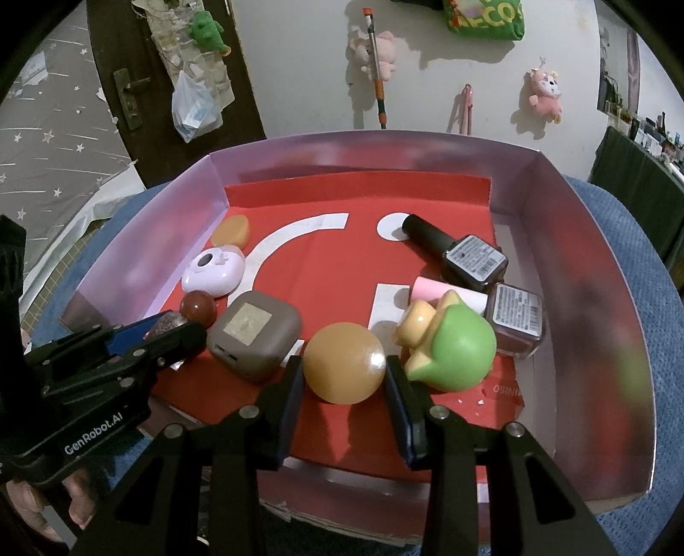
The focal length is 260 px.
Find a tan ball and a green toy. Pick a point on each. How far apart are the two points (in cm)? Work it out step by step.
Tan ball: at (343, 358), depth ≈ 11.1 cm
Green toy: at (452, 344), depth ≈ 9.5 cm
Difference across the image ≈ 4.3 cm
Depth difference = 11.1 − 9.5 = 1.6 cm
Distance = √(difference across the image² + depth difference²) = √(4.3² + 1.6²) = 4.6 cm
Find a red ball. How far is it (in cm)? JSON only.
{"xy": [198, 306], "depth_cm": 15.2}
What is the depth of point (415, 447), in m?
0.07
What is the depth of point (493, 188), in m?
0.18
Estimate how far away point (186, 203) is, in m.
0.21
